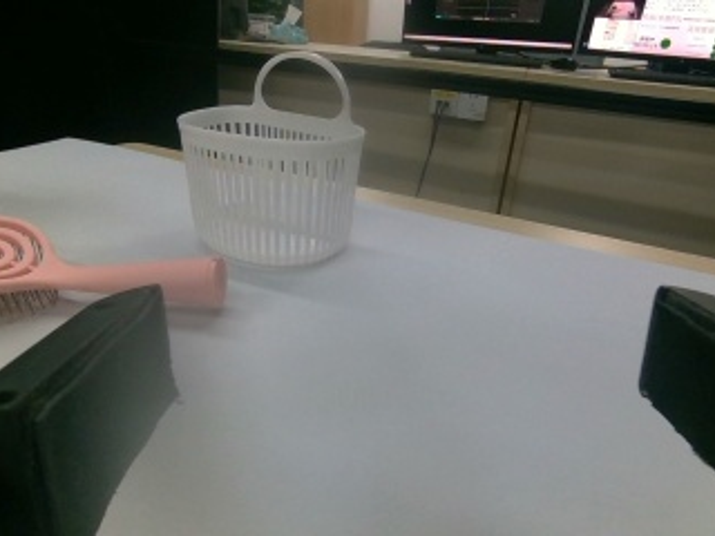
nearer the camera? the upright basket seen at 273,186 or pixel 208,356

pixel 208,356

distance from camera to pixel 633,362 (cm)? No need to be exact.

28 cm

What's the z-distance of pixel 21,251 from the camera (cm)? No need to be exact.

29 cm

If I'm looking through this camera, how far away is pixel 566,208 (cm)? No need to be exact.

147 cm

Report the depth value at pixel 342,374. Use cm. No need to be exact.

26 cm

What's the distance to pixel 284,425 from the camera position (cm)? No need to be exact.

22 cm

